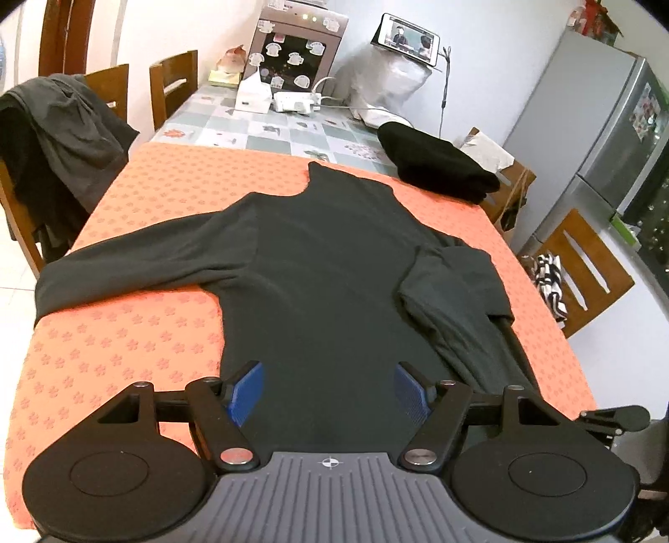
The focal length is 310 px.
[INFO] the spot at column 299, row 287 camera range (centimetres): 34
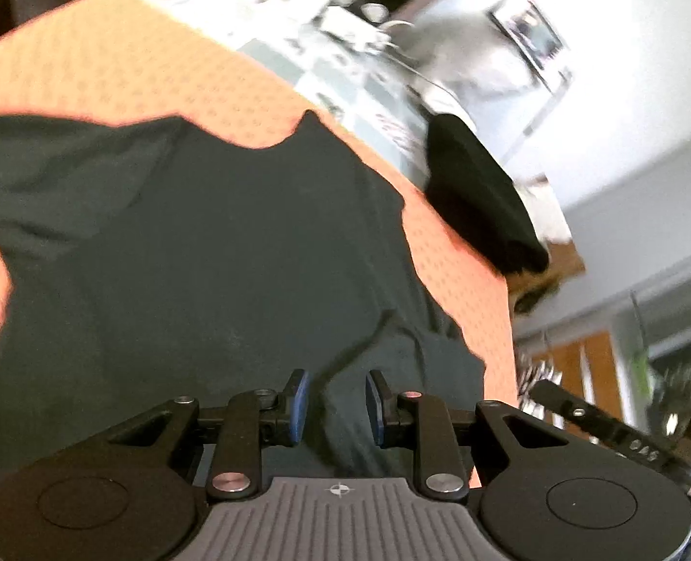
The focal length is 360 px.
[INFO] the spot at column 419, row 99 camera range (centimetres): 76
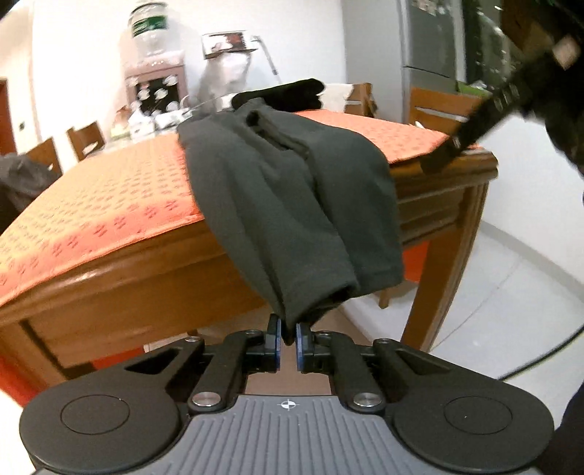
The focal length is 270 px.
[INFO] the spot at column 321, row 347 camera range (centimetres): 10
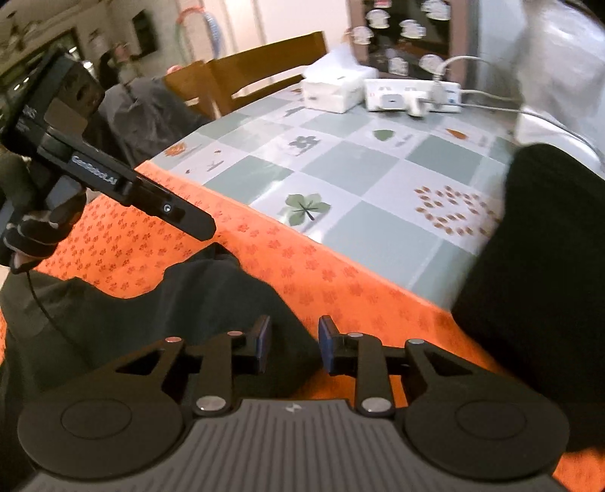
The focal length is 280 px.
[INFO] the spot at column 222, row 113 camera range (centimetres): 58
